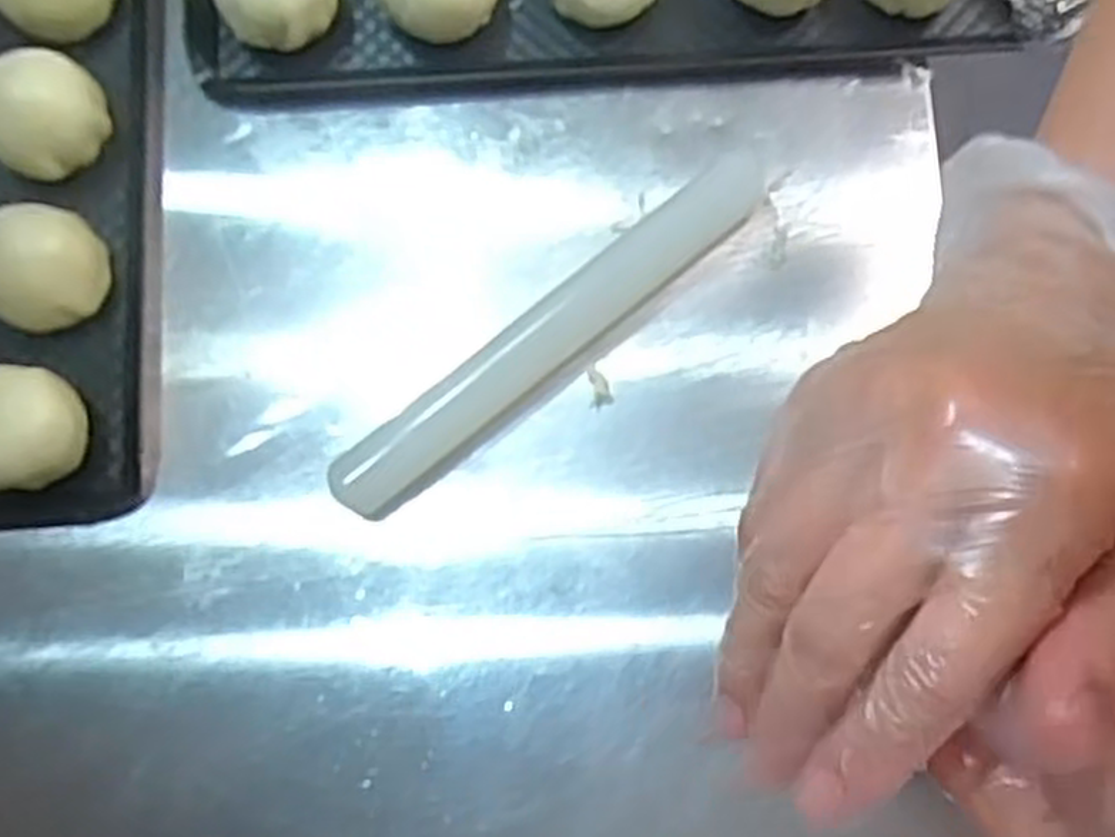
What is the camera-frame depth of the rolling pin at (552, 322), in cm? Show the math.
Edge pixels: (344, 506), (763, 174)
Physical span across the line of sight ≈ 22.5 cm
Span in pixels = √((763 - 344)² + (506 - 174)²) = 535 px
Focal length ≈ 1100 px
Distance = focal length · physical span / span in pixels = 1100 · 22.5 / 535 = 46.3 cm
